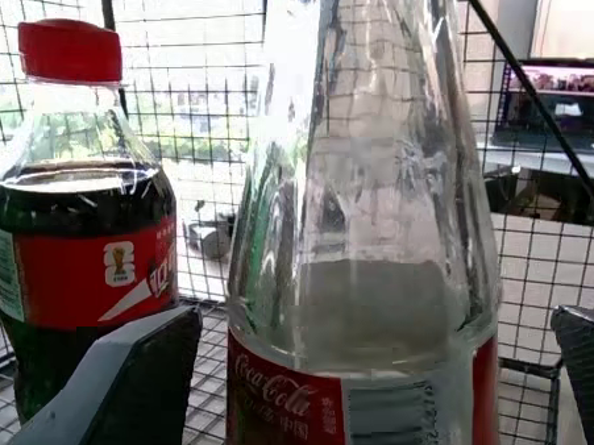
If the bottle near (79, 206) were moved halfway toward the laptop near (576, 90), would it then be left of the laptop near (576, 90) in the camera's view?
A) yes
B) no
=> A)
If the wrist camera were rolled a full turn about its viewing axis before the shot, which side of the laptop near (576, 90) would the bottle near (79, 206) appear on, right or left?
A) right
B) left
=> B)
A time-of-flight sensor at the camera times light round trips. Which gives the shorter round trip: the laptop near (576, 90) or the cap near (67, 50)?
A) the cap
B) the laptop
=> A)
